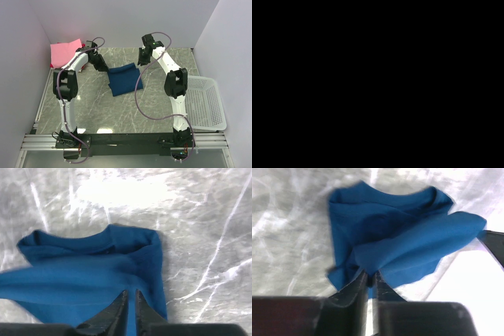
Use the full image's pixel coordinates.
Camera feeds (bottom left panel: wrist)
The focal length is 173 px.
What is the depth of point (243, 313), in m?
0.224
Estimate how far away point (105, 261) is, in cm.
22.4
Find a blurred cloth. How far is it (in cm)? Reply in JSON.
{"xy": [95, 278], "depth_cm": 22.2}
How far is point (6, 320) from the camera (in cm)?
41.9
